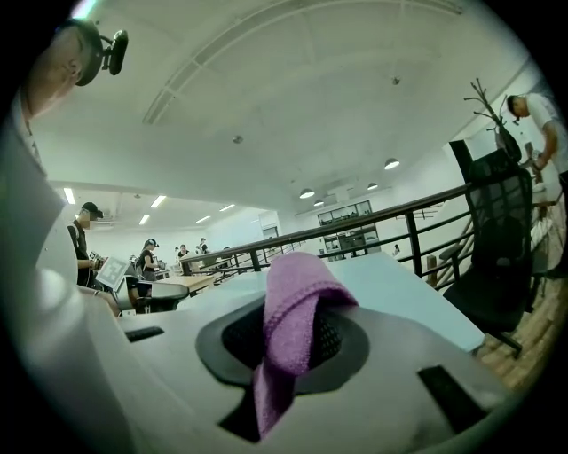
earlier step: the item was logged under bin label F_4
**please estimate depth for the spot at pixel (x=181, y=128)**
Roughly 6.5 ft from the viewpoint.

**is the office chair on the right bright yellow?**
no, it's black

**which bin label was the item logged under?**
F_4

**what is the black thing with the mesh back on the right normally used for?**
it's a chair, so it's for sitting on, usually at a desk.

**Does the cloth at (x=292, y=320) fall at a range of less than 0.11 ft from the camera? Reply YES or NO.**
NO

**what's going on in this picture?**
a fisheye view of a bright open room with a purple cloth up close, a dark railing behind it, an office chair on the right and several people around.

